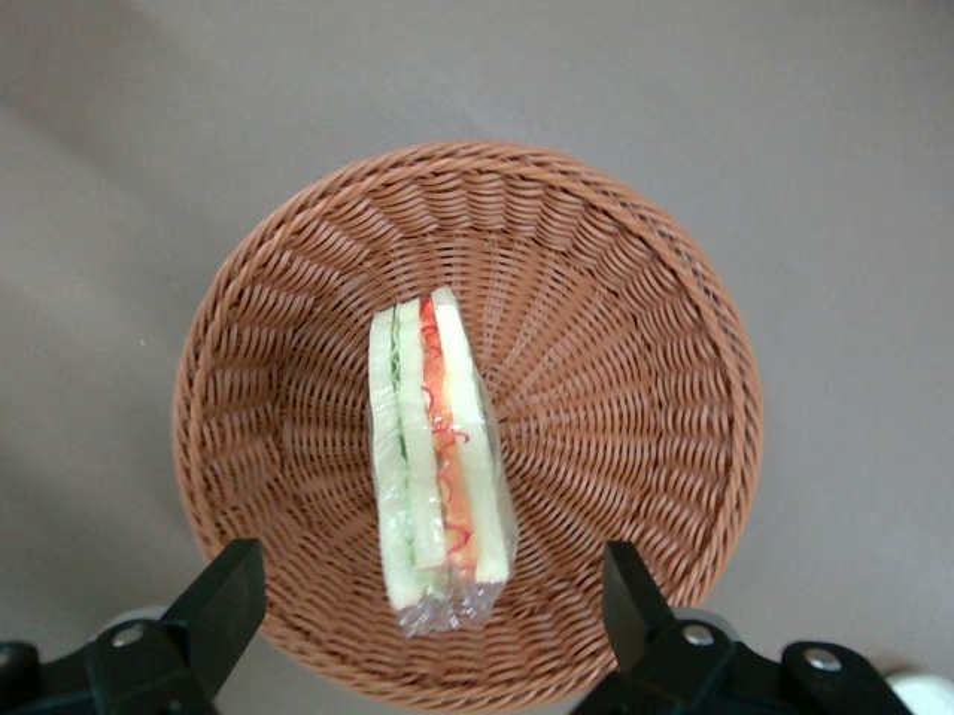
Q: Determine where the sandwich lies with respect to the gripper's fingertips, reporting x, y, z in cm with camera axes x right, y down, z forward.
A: (-0.8, -1.8, 8.1)
